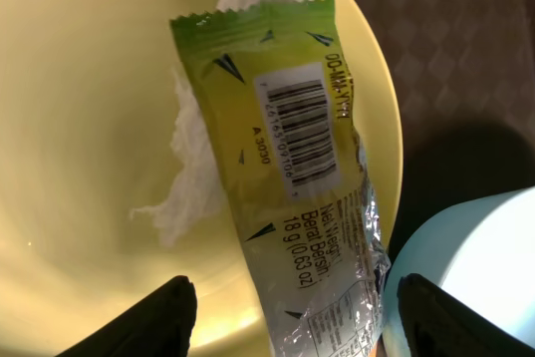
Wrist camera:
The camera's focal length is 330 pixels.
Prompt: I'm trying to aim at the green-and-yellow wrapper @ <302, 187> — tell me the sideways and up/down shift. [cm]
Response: Right: 0 centimetres, up: 3 centimetres.

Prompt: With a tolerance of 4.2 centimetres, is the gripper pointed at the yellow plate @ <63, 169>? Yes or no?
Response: No.

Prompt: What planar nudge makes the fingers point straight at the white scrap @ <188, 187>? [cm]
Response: Left: 4 centimetres, up: 1 centimetre.

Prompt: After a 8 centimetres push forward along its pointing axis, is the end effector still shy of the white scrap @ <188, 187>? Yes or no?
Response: No.

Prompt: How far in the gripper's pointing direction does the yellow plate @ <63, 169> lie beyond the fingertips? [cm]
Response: About 3 centimetres.

